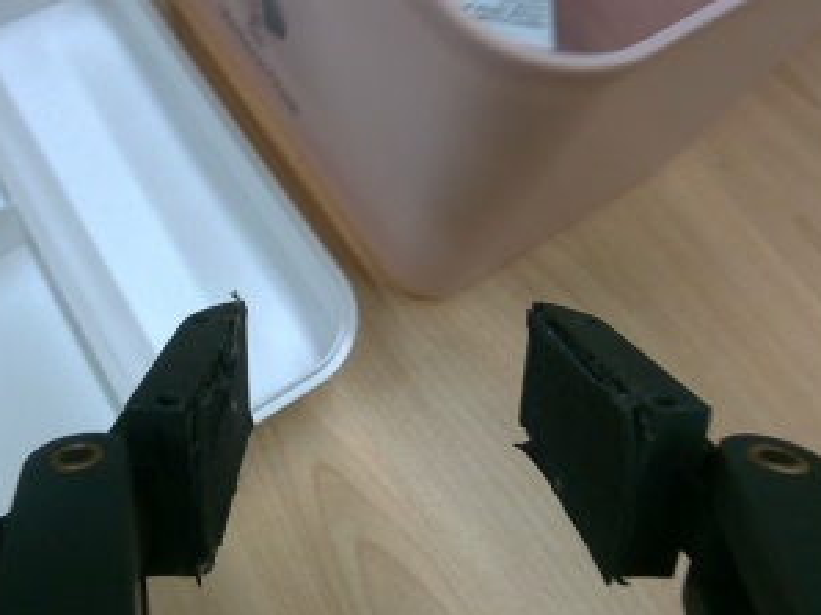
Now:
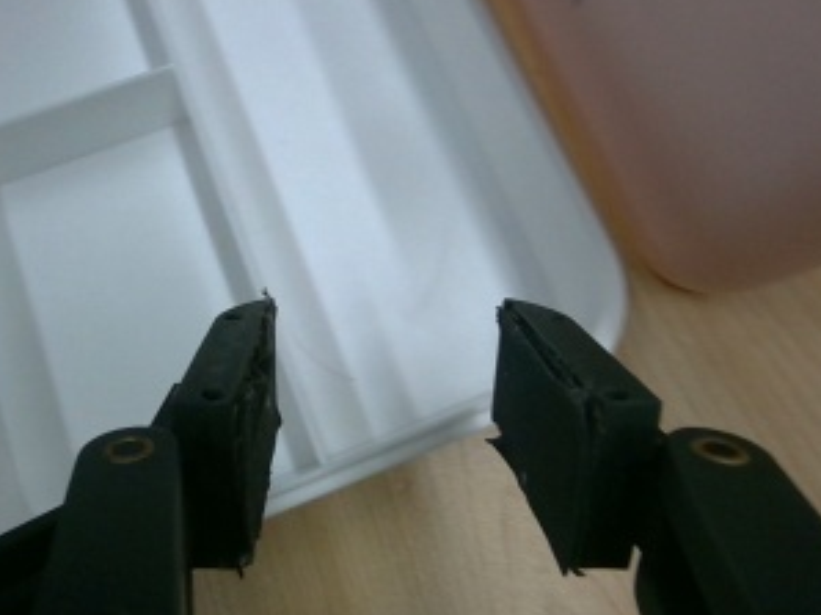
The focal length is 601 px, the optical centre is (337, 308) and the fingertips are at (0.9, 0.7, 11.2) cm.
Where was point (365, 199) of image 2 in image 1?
[182, 273]
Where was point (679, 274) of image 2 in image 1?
[414, 285]
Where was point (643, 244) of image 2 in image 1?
[382, 268]
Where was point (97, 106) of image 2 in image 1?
out of view
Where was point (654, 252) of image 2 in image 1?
[391, 272]
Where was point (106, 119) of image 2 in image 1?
out of view
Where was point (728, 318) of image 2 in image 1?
[460, 310]
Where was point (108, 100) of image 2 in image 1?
out of view
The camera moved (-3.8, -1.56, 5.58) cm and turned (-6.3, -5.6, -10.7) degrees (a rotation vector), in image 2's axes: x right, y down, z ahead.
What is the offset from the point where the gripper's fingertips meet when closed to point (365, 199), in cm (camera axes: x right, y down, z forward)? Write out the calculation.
Same point in image 1: (182, 273)
Lens distortion: small
Corrected for the turn = (182, 273) rotated by (6.3, 5.6, 10.7) degrees = (256, 185)
Shift in x = 256 - 365 = -109 px
Pixels from centre = 256 - 337 = -81 px
Depth = (focal length * move right - pixels from centre * move ahead) / shift = (601 * (-3.8) - (-81) * 5.58) / (-109) = (-2283.8 - (-451.98)) / (-109) = -1831.82 / (-109) = 16.8 cm
Right of the camera = (x - centre x) * depth / focal length = (365 - 337) * 16.8 / 601 = 0.8 cm
Down from the camera = (y - centre y) * depth / focal length = (199 - 308) * 16.8 / 601 = -3.0 cm
From the fingertips = (right, down, depth) - fingertips = (0.8, -3.0, 16.8) - (0.9, 0.7, 11.2) = (-0.1, -3.7, 5.6) cm
Between the fingers? no
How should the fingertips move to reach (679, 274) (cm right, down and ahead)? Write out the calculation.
Same point in image 1: (414, 285)
Lens distortion: small
Corrected for the turn = (414, 285) rotated by (6.3, 5.6, 10.7) degrees = (485, 238)
Shift in x = 485 - 679 = -194 px
Pixels from centre = 485 - 337 = 148 px
Depth = (focal length * move right - pixels from centre * move ahead) / shift = (601 * (-3.8) - 148 * 5.58) / (-194) = (-2283.8 - 825.84) / (-194) = -3109.64 / (-194) = 16.0 cm
Right of the camera = (x - centre x) * depth / focal length = (679 - 337) * 16.0 / 601 = 9.1 cm
Down from the camera = (y - centre y) * depth / focal length = (274 - 308) * 16.0 / 601 = -0.9 cm
From the fingertips = (right, down, depth) - fingertips = (9.1, -0.9, 16.0) - (0.9, 0.7, 11.2) = (8.2, -1.6, 4.8) cm
Between the fingers? no
